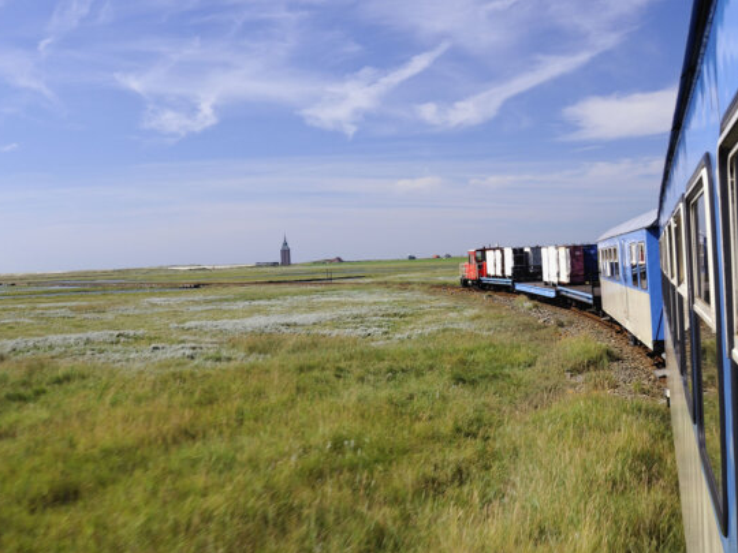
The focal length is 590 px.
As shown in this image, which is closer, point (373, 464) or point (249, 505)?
point (249, 505)

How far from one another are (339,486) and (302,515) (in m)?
0.84

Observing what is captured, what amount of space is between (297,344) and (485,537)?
1363 cm

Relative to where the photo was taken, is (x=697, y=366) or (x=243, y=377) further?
(x=243, y=377)

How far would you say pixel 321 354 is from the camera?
1585cm

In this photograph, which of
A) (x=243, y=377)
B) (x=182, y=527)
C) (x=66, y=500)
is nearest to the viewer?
(x=182, y=527)

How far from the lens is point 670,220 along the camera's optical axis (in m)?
5.41

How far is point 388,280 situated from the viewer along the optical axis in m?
76.5

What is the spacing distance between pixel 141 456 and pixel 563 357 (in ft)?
33.0

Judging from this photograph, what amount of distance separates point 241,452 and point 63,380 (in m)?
7.82

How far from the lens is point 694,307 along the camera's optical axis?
3.06 metres

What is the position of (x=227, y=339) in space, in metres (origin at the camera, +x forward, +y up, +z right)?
(20.37, -2.21, -4.97)

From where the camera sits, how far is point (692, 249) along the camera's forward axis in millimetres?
3265

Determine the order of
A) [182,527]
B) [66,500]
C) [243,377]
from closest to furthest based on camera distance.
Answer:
[182,527] < [66,500] < [243,377]

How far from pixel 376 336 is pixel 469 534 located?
1576 cm

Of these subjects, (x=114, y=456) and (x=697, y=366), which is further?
(x=114, y=456)

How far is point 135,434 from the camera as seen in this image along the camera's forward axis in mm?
8045

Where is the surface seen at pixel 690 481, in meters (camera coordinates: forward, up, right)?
(4.14, -1.40, 2.18)

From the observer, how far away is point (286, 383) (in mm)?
11711

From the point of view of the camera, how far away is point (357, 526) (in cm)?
526

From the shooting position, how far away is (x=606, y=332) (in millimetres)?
18460

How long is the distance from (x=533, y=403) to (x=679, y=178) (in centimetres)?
661

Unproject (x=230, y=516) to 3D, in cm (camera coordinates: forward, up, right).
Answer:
(536, -223, -129)
